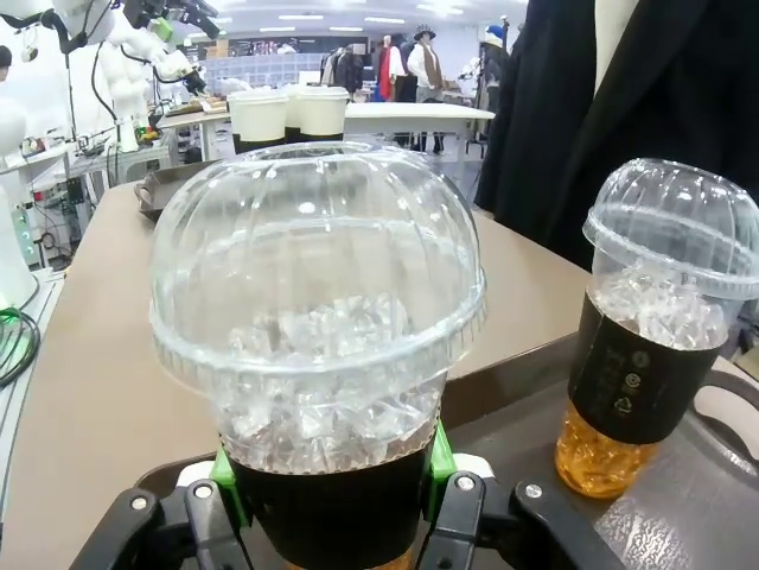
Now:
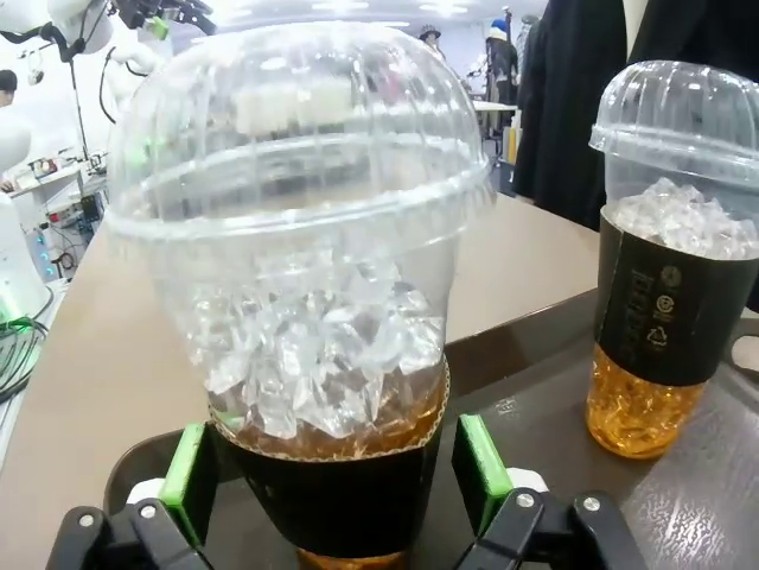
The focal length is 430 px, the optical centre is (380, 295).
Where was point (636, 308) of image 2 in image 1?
[607, 380]
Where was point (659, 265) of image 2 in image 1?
[632, 349]
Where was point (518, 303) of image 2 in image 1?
[500, 339]
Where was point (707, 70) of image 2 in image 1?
[700, 179]
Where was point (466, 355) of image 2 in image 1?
[454, 394]
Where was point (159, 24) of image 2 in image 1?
[164, 25]
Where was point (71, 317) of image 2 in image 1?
[67, 323]
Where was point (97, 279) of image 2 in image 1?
[91, 282]
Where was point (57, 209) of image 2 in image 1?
[41, 188]
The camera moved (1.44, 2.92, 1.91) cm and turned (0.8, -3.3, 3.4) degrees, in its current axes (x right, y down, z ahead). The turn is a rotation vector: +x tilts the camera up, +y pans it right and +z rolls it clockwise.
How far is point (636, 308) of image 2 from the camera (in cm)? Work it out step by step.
Match in image 1: (607, 380)
Lens distortion: too large to triangulate
Estimated depth ~ 14.9 cm
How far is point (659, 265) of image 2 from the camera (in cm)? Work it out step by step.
Match in image 1: (632, 349)
Lens distortion: too large to triangulate
Estimated depth ~ 13.3 cm
